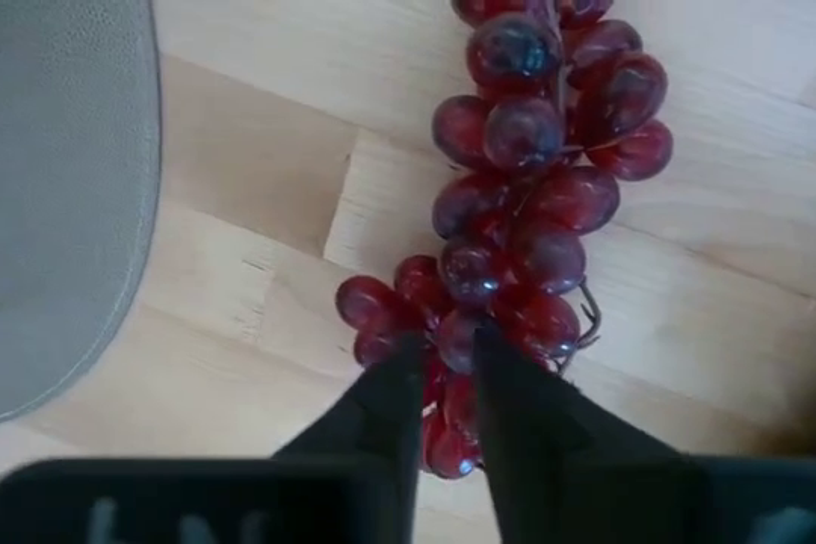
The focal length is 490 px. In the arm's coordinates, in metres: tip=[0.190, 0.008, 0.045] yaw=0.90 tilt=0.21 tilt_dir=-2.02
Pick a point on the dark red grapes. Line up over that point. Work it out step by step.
Dark red grapes: at (520, 227)
Going straight down, the gripper lands at: (451, 314)
Gap right in the image ≈ 0.015 m
Gap up in the image ≈ 0.022 m
Image right, in the arm's axes = (cos(yaw), sin(yaw)) = (cos(0.90), sin(0.90)) = (0.622, 0.783)
Image up, in the arm's axes = (-sin(yaw), cos(yaw)) = (-0.783, 0.622)
Move = gap right × image right + gap up × image up = 0.015 × (0.622, 0.783) + 0.022 × (-0.783, 0.622) = (-0.008, 0.025) m
Target = tip + move = (0.190, 0.008) + (-0.008, 0.025) = (0.182, 0.033) m
Distance to move = √((-0.008)² + 0.025²) = 0.026 m
Lined up already (within 0.02 m)? 0.026 ≥ 0.02, so no
